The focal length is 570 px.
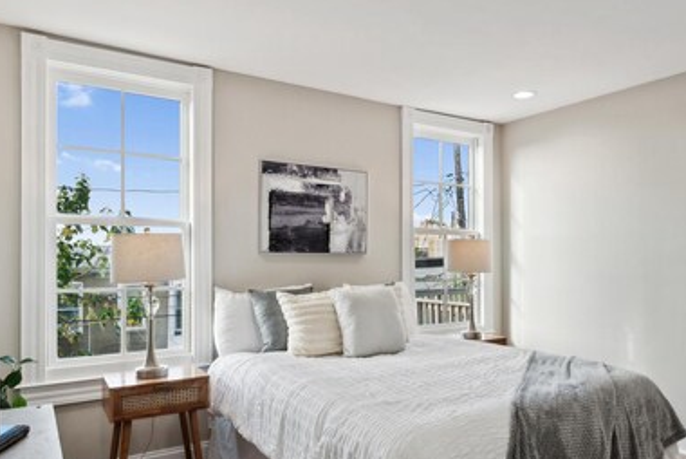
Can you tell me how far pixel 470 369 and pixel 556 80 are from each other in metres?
2.17

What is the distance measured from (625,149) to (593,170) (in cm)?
30

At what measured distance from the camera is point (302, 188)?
13.2ft

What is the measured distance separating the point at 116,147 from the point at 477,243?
103 inches

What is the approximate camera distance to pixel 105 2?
9.13 feet

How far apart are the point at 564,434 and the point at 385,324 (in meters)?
1.36

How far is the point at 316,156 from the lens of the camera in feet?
13.5

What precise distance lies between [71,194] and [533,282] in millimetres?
3496

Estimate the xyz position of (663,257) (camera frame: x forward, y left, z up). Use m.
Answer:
(3.74, -2.20, -0.19)

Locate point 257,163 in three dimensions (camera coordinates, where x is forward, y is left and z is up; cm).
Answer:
(386, 57, 45)

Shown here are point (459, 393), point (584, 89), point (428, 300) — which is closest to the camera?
point (459, 393)

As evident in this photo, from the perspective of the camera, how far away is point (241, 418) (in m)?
2.89

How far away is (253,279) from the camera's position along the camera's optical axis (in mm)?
3828

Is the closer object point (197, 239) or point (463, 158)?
point (197, 239)

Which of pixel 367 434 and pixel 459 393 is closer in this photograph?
pixel 367 434

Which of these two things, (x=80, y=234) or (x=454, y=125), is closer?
(x=80, y=234)

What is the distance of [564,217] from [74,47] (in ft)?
11.8

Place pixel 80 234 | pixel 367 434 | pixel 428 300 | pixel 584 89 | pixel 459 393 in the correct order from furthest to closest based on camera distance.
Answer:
1. pixel 428 300
2. pixel 584 89
3. pixel 80 234
4. pixel 459 393
5. pixel 367 434

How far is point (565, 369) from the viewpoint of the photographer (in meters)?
2.66

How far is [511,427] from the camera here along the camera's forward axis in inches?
81.5

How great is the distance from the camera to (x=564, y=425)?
2.16m

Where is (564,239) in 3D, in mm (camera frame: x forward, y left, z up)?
(4421, -1774, -78)

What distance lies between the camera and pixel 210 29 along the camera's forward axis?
121 inches
